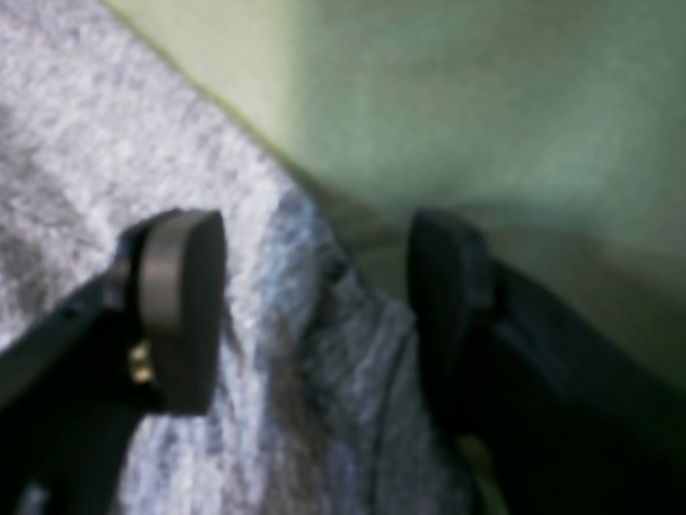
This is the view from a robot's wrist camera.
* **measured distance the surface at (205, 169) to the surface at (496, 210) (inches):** 3.1
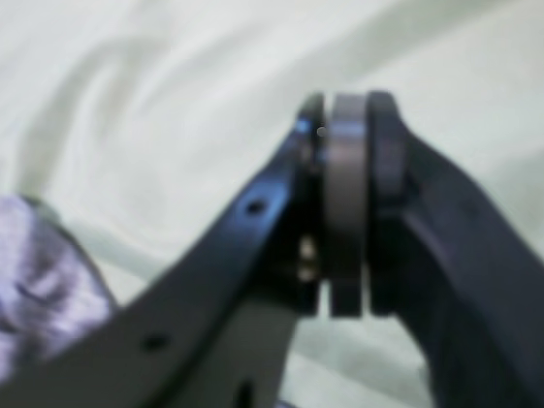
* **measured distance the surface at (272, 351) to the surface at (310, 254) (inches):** 0.7
